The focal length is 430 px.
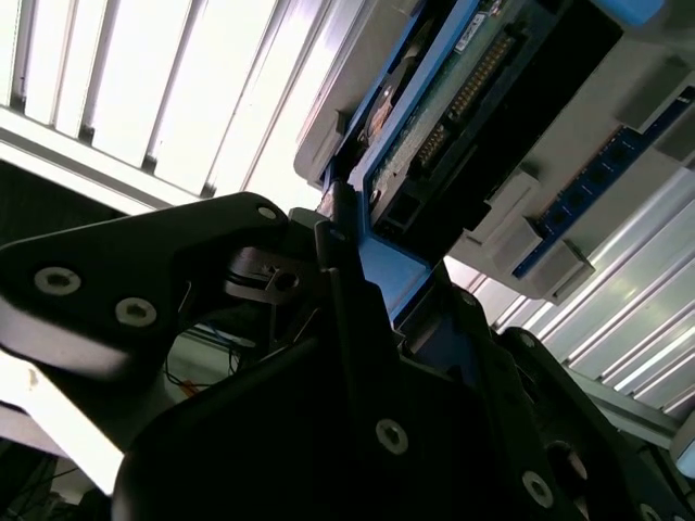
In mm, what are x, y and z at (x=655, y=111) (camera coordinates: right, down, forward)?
(161, -77, 222)

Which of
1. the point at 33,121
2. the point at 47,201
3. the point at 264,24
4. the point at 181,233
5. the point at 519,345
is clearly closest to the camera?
the point at 181,233

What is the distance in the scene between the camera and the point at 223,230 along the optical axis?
0.313 feet

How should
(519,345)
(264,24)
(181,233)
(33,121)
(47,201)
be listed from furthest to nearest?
1. (47,201)
2. (33,121)
3. (264,24)
4. (519,345)
5. (181,233)

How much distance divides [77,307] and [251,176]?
0.734ft

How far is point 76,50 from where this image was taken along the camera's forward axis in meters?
0.238

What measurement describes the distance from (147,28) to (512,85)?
0.214m

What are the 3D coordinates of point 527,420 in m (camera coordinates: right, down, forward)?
(0.033, 0.030, 0.079)

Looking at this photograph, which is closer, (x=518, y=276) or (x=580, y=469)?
(x=580, y=469)

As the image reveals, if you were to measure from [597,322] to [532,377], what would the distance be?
274 millimetres

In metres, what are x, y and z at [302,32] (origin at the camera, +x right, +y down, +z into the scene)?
(-0.024, -0.122, 0.231)

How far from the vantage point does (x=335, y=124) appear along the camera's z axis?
0.786 ft

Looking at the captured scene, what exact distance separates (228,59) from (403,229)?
0.578 feet

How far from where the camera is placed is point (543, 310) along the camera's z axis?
330 millimetres

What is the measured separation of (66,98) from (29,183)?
0.237 ft

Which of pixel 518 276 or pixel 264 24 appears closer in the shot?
pixel 264 24

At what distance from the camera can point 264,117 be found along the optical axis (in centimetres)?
25.6

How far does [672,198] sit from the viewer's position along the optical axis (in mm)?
275

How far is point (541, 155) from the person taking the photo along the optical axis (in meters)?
0.258

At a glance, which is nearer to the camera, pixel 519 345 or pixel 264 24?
pixel 519 345

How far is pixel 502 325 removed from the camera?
337 mm

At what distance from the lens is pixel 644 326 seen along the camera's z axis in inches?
13.22
